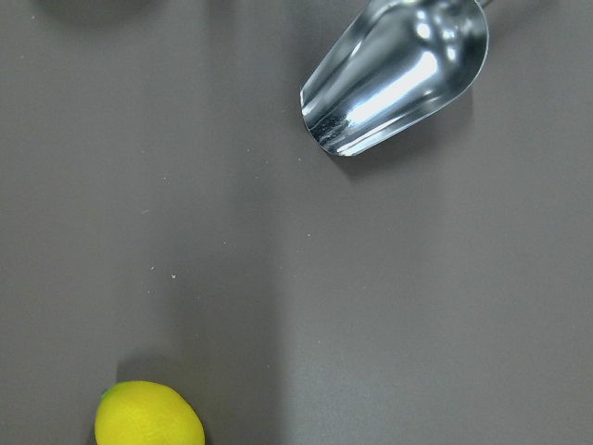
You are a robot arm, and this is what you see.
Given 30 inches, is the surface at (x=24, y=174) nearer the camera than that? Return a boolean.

true

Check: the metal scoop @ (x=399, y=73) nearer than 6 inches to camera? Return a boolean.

false

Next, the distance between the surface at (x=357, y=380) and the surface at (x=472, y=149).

~8.2 inches

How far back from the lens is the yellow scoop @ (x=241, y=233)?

no yellow scoop in view

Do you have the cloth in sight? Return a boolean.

false

